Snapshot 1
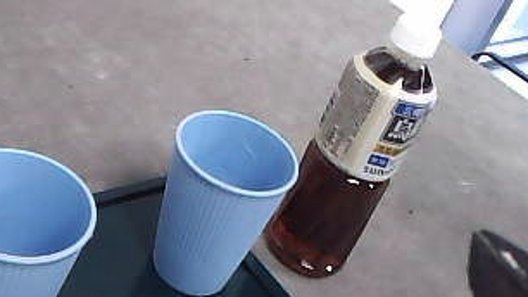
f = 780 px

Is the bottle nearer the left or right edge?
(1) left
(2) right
2
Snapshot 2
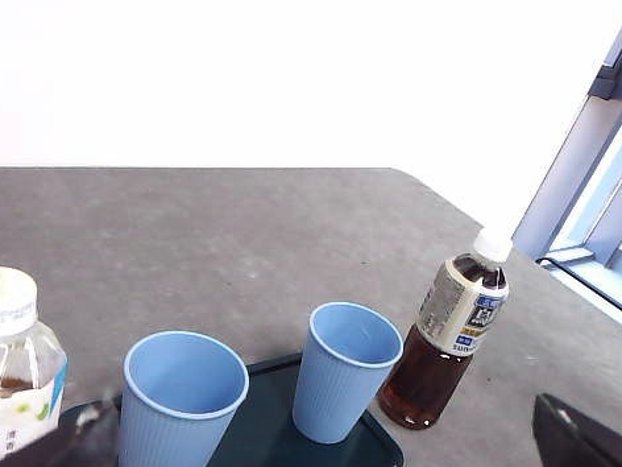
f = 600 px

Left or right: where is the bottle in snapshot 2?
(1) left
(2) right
2
